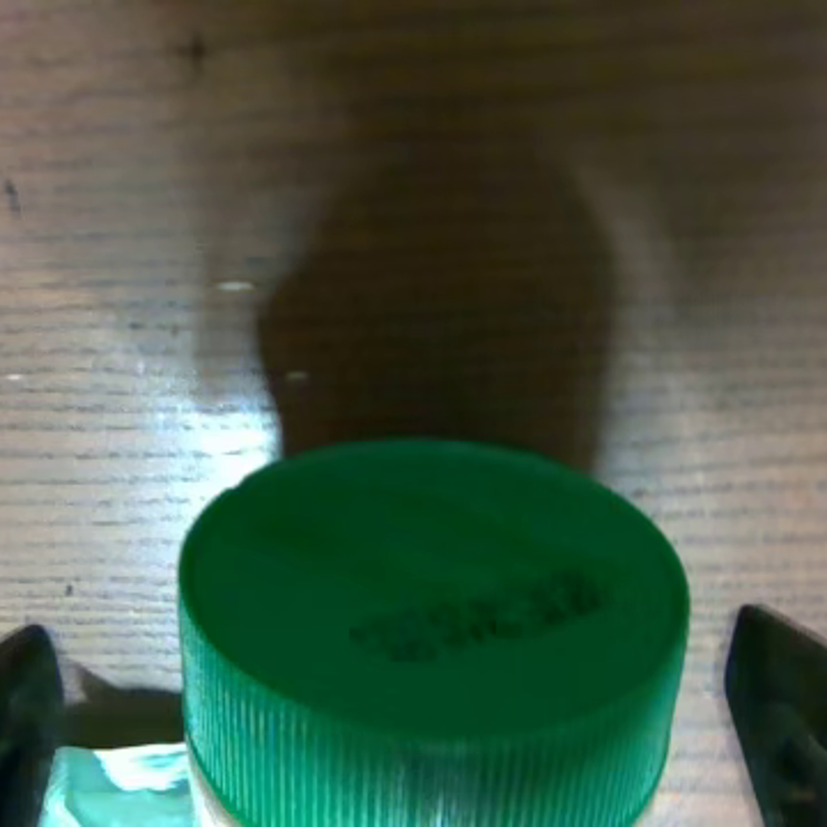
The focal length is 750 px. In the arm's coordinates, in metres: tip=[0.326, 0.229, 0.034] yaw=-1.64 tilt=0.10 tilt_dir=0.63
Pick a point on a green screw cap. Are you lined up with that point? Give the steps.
Green screw cap: pixel (435, 593)
Where the gripper would land: (377, 683)
Offset right in the picture ≈ 0.007 m
Offset up in the picture ≈ 0.015 m
Picture right, in the arm's axes = (cos(yaw), sin(yaw)) = (cos(-1.64), sin(-1.64)) = (-0.069, -0.998)
Picture up, in the arm's axes = (-sin(yaw), cos(yaw)) = (0.998, -0.069)
Move = offset right * picture right + offset up * picture up = 0.007 * (-0.069, -0.998) + 0.015 * (0.998, -0.069) = (0.014, -0.008) m
Goal = tip + move = (0.326, 0.229) + (0.014, -0.008) = (0.340, 0.221) m
Distance to move = sqrt(0.014^2 + (-0.008)^2) = 0.016 m
Lined up (within 0.02 m)? 0.016 < 0.02, so yes
